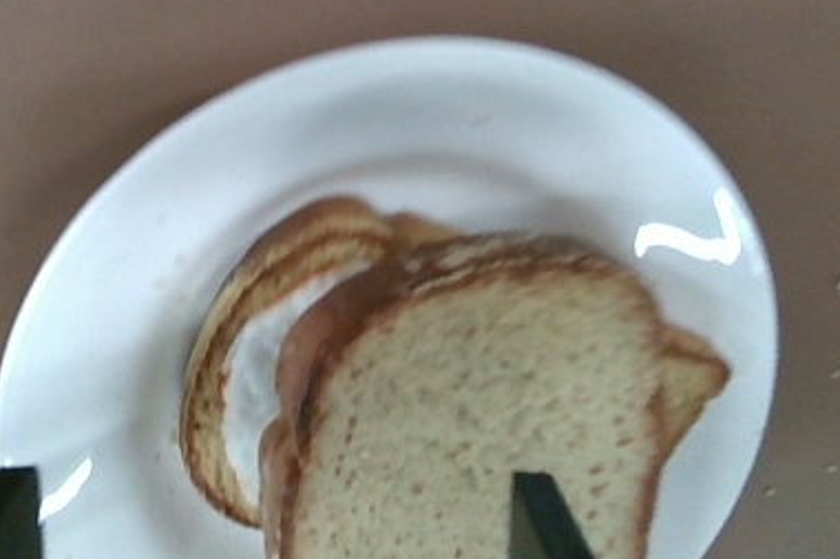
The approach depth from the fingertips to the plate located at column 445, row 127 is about 6 centimeters.
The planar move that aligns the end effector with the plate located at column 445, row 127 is 4 centimeters to the right and 7 centimeters up.
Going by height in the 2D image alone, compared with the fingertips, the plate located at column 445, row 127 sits higher.
